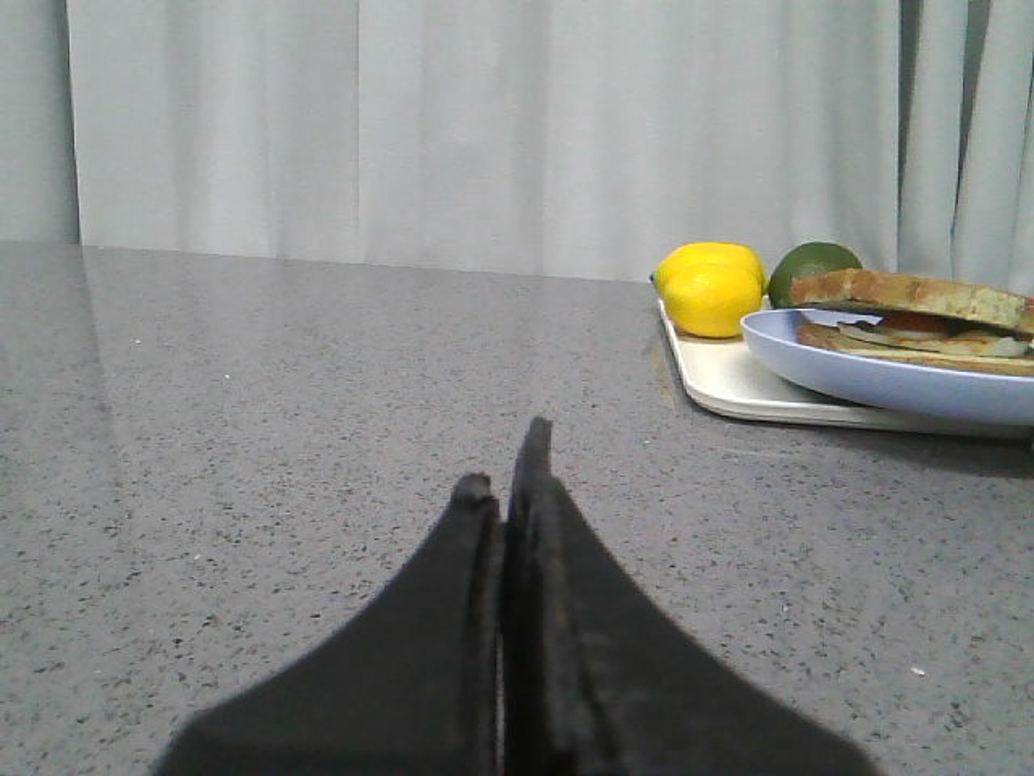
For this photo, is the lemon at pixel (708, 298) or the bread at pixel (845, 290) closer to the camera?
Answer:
the bread
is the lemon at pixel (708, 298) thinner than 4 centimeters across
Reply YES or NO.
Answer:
NO
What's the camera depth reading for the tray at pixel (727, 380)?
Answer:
51.2 centimeters
